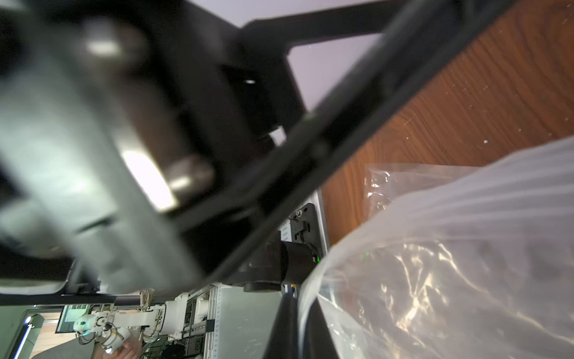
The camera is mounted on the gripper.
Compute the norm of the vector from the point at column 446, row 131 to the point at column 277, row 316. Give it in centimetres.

28.8 cm

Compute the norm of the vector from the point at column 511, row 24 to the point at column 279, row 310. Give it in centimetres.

36.3 cm

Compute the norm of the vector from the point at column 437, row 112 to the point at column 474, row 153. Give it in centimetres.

7.0 cm

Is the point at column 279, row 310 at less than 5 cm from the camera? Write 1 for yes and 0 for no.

0

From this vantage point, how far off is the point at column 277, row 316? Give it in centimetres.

7.7 cm

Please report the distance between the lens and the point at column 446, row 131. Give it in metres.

0.263 m

